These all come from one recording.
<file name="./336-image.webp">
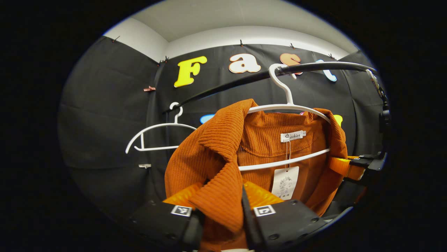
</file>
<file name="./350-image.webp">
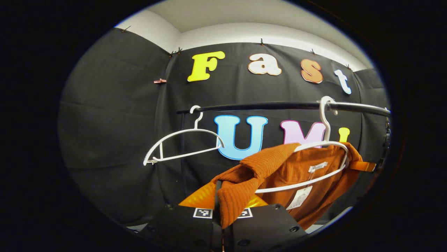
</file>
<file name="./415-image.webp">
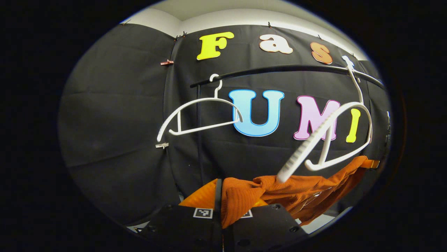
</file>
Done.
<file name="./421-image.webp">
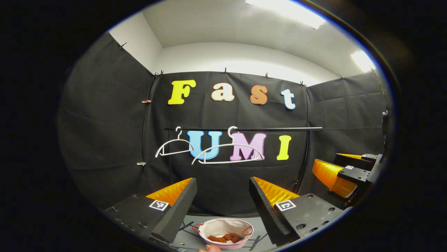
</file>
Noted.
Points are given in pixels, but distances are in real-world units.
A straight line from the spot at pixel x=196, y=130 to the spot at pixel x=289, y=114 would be 99 centimeters long.
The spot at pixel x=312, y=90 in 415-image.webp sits 51 centimeters from the camera.
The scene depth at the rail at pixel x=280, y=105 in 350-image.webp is 20 centimeters.
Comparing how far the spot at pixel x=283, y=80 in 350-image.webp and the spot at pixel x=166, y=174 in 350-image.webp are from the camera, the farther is the spot at pixel x=166, y=174 in 350-image.webp.
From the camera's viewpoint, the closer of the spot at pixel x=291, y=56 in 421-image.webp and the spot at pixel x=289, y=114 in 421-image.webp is the spot at pixel x=289, y=114 in 421-image.webp.
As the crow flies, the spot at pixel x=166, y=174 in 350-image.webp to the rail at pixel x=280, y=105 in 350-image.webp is 99 centimeters.
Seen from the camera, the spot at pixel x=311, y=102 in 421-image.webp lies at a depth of 99 centimeters.
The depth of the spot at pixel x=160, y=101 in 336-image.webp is 85 centimeters.
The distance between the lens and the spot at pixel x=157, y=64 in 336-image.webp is 92 centimeters.
